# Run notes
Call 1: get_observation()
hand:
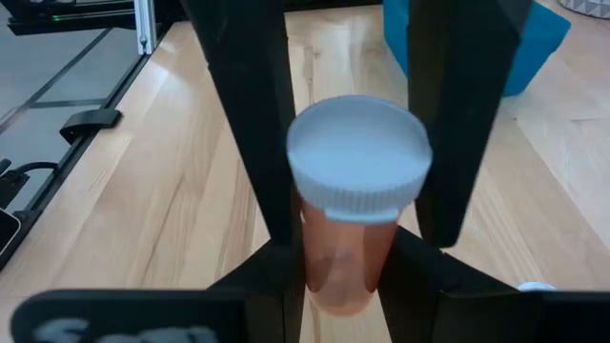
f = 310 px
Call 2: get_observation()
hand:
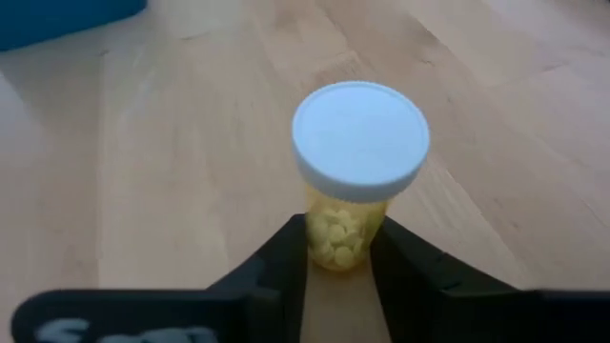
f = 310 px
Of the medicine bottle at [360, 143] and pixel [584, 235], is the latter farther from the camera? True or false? True.
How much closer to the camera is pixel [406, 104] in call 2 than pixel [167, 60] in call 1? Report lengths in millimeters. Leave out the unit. 362
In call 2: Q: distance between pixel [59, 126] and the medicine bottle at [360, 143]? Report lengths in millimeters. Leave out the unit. 168
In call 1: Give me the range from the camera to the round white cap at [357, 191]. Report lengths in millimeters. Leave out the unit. 49
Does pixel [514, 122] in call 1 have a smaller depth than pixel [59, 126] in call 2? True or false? False.
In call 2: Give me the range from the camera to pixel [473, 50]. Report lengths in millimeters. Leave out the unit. 169
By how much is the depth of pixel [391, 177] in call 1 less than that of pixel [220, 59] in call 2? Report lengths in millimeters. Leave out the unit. 127
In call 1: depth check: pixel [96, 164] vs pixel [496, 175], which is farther pixel [96, 164]
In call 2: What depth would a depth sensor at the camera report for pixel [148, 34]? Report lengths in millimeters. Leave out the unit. 198
